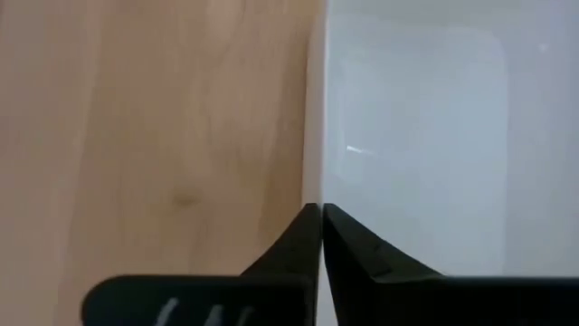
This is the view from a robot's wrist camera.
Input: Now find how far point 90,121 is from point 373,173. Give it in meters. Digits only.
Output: 0.140
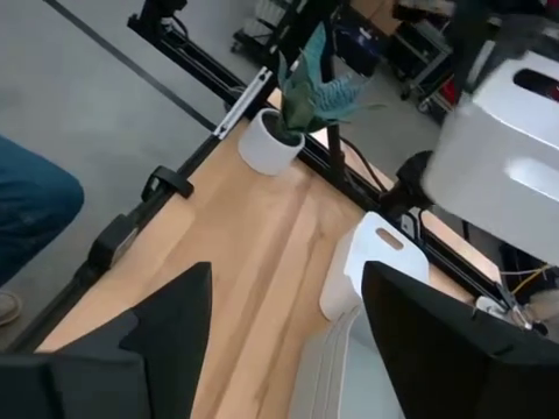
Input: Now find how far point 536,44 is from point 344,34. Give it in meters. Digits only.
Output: 3.511
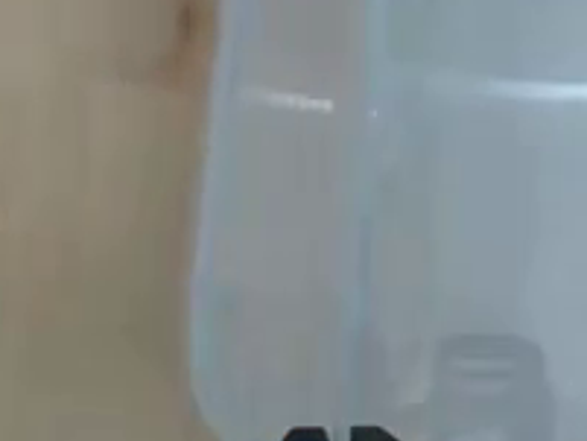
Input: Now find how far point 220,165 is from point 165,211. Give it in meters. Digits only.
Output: 0.023
